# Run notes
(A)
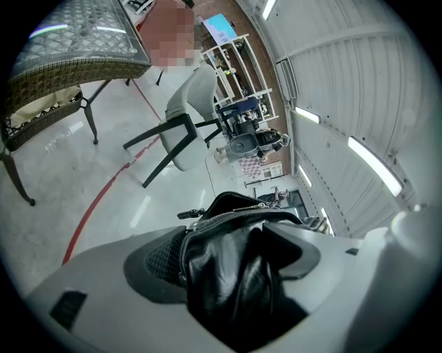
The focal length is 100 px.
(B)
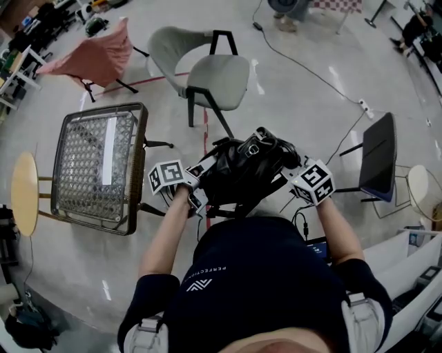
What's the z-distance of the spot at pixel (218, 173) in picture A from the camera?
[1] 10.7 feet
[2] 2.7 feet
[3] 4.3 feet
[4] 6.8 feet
4
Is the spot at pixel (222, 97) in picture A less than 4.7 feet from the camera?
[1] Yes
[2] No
2
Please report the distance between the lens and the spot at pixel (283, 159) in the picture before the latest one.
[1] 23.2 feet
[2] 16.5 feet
2
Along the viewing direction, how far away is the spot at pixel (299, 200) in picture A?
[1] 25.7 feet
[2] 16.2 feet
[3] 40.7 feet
2
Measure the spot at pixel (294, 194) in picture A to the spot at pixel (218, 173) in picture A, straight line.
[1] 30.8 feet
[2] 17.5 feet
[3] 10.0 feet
2
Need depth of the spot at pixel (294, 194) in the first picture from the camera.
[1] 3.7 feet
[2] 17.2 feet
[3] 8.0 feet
2
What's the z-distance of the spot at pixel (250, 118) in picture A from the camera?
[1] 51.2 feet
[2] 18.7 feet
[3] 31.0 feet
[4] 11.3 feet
4
